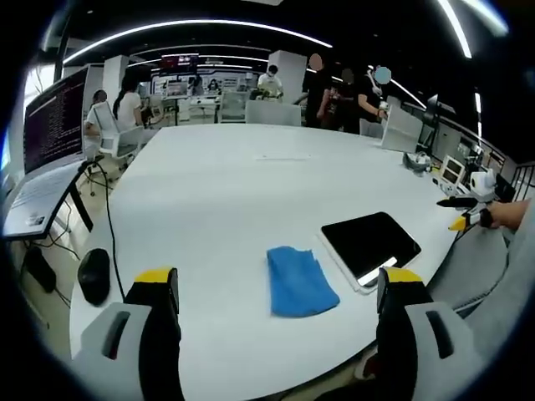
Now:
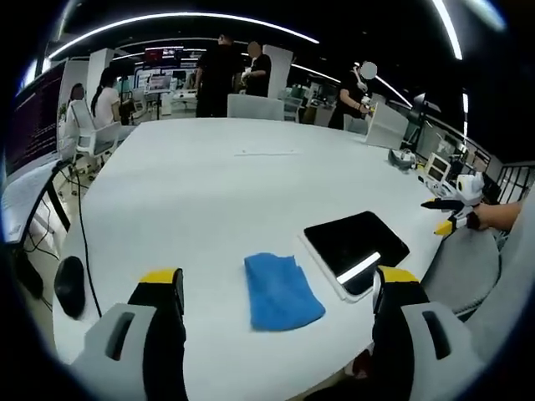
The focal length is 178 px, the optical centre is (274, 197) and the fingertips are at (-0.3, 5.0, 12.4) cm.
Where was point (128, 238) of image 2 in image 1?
[152, 235]
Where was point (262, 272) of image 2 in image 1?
[282, 264]
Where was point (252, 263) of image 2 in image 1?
[274, 255]
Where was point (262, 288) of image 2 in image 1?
[282, 278]
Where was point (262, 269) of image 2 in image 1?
[282, 261]
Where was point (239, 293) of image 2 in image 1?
[260, 283]
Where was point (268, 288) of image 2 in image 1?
[287, 279]
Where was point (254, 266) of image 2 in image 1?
[275, 258]
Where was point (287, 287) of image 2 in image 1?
[305, 278]
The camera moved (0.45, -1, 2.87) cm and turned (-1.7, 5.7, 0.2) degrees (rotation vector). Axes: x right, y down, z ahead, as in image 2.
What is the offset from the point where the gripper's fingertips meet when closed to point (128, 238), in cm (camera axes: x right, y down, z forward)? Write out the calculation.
In image 1: (152, 235)
Lens distortion: too large to triangulate
Depth by eye ≈ 22.2 cm
Right of the camera ≈ -25.3 cm
Down from the camera ≈ 7.1 cm
Offset = (right, down, depth) − fingertips = (-25.3, 7.1, 22.2) − (-0.3, 5.0, 12.4) = (-25.0, 2.1, 9.8) cm
Between the fingers? no
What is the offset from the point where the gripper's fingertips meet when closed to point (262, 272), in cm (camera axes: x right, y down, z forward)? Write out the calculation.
In image 1: (282, 264)
Lens distortion: too large to triangulate
Depth by eye ≈ 22.3 cm
Right of the camera ≈ -1.7 cm
Down from the camera ≈ 10.2 cm
Offset = (right, down, depth) − fingertips = (-1.7, 10.2, 22.3) − (-0.3, 5.0, 12.4) = (-1.4, 5.2, 9.9) cm
Between the fingers? no
